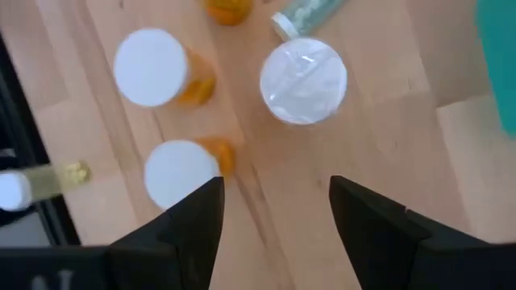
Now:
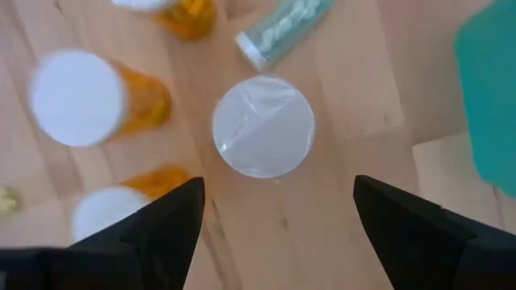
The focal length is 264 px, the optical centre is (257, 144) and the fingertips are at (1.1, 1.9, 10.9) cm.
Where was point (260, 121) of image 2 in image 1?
[301, 74]
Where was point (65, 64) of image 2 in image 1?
[141, 39]
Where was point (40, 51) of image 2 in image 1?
[106, 42]
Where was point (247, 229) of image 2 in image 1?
[286, 193]
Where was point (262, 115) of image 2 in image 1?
[304, 69]
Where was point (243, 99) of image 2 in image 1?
[287, 56]
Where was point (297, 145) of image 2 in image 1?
[334, 92]
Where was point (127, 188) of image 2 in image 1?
[190, 141]
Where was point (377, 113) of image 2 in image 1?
[402, 78]
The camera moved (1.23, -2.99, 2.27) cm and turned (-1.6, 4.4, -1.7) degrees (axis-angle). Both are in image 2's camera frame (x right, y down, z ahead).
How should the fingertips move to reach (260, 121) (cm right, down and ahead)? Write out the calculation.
In image 1: (301, 74)
Lens distortion: small
Without the rotation = (301, 74) rotated by (1.6, -4.4, 1.7) degrees = (283, 68)
Disparity in y = 68 - 121 = -53 px
Pixels from centre = 68 - 144 = -76 px
Depth = (focal length × move down - pixels from centre × move ahead) / disparity = (264 × (-2.99) - (-76) × 2.27) / (-53) = (-789.36 - (-172.52)) / (-53) = -616.84 / (-53) = 11.6 cm
Right of the camera = (x - centre x) × depth / focal length = (260 - 257) × 11.6 / 264 = 0.1 cm
Down from the camera = (y - centre y) × depth / focal length = (121 - 144) × 11.6 / 264 = -1.0 cm
Offset = (right, down, depth) - fingertips = (0.1, -1.0, 11.6) - (1.1, 1.9, 10.9) = (-1.0, -2.9, 0.7) cm
Between the fingers? no
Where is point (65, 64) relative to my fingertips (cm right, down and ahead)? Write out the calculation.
In image 1: (141, 39)
Lens distortion: small
Without the rotation = (141, 39) rotated by (1.6, -4.4, 1.7) degrees = (118, 22)
Disparity in x = 118 - 65 = 53 px
Pixels from centre = 118 - 257 = -139 px
Depth = (focal length × move right - pixels from centre × move ahead) / disparity = (264 × 1.23 - (-139) × 2.27) / 53 = (324.72 - (-315.53)) / 53 = 640.25 / 53 = 12.1 cm
Right of the camera ≈ -8.9 cm
Down from the camera ≈ -3.8 cm
Offset = (right, down, depth) - fingertips = (-8.9, -3.8, 12.1) - (1.1, 1.9, 10.9) = (-10.0, -5.7, 1.2) cm
Between the fingers? no
